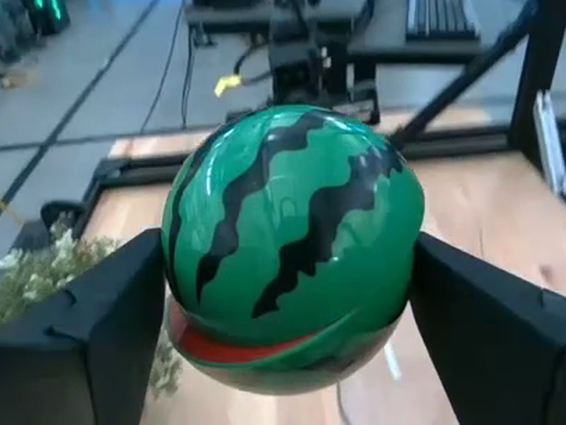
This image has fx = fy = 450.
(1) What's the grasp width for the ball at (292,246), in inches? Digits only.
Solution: 2.1
